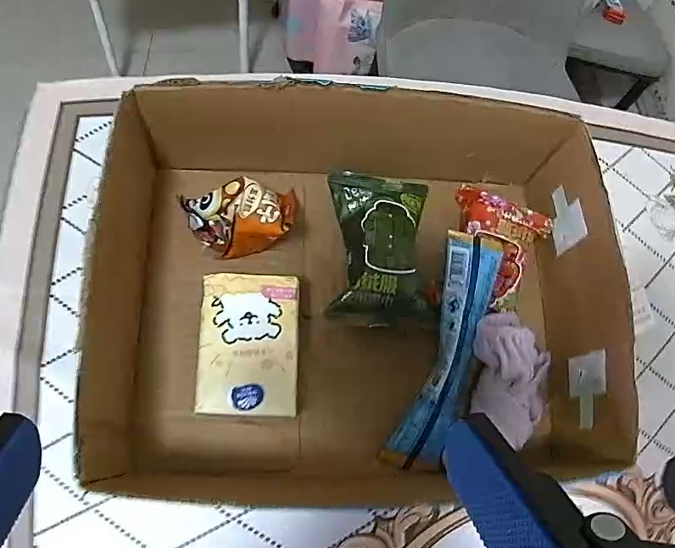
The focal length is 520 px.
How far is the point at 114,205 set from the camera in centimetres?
29.8

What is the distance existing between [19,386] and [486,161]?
412 millimetres

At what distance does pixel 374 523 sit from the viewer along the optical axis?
13.84 inches

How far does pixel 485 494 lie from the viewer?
97 mm

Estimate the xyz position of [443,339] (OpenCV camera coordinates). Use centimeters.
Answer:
(7.4, 4.5, 35.7)

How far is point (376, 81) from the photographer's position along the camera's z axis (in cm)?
46.3

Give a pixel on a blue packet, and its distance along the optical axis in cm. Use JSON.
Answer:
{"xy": [445, 353], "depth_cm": 35.2}

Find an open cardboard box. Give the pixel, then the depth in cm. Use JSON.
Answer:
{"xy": [110, 285], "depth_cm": 29.6}

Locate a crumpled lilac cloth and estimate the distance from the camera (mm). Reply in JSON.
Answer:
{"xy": [513, 370], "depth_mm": 327}

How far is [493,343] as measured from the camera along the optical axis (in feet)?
1.092

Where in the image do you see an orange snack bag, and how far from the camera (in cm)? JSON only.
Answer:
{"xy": [246, 217], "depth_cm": 34.5}

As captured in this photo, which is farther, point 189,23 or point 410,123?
point 189,23

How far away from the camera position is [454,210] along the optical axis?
42.7 centimetres

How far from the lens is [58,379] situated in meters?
0.348

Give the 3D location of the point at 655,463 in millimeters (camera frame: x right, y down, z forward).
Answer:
(305, 171, 397)

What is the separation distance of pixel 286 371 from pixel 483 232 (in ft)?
0.611

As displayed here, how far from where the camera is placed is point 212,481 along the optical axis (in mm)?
307

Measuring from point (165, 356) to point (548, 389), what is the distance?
29.9 centimetres

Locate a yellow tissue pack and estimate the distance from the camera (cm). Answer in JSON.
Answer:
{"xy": [248, 349], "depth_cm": 32.0}

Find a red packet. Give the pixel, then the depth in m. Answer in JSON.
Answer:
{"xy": [500, 221], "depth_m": 0.396}

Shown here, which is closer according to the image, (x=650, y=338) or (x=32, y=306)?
(x=32, y=306)

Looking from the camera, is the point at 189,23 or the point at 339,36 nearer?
the point at 339,36

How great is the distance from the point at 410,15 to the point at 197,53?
0.699 m
